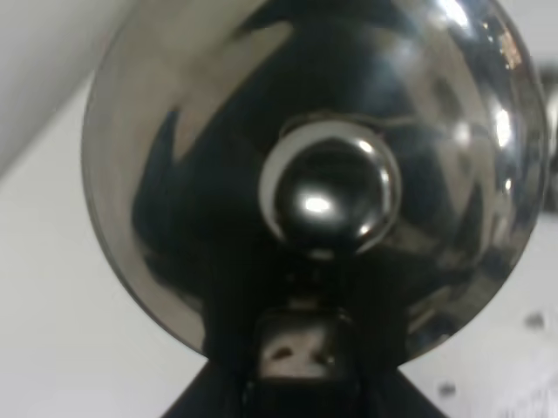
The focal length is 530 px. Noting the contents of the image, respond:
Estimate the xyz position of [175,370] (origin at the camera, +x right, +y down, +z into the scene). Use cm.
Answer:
(-8.1, 11.8, 39.9)

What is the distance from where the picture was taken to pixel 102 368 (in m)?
0.42

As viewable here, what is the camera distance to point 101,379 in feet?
1.37

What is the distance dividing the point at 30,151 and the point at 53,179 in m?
0.03

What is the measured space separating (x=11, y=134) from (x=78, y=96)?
0.07 metres

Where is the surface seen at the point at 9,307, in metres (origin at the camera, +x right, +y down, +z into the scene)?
(-0.227, 0.079, 0.442)

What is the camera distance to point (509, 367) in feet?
1.09

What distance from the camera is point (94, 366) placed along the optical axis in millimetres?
419

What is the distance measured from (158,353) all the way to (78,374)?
7.4 cm

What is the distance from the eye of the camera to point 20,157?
1.443ft

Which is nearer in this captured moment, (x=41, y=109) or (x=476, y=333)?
(x=476, y=333)

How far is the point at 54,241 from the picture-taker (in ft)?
1.41

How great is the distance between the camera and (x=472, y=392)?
13.36 inches

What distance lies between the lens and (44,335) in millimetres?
432

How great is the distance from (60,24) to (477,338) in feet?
1.28

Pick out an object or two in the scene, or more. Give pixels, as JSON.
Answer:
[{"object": "teapot", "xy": [173, 173]}]

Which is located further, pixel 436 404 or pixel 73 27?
pixel 73 27

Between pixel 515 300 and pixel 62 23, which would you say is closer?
pixel 515 300
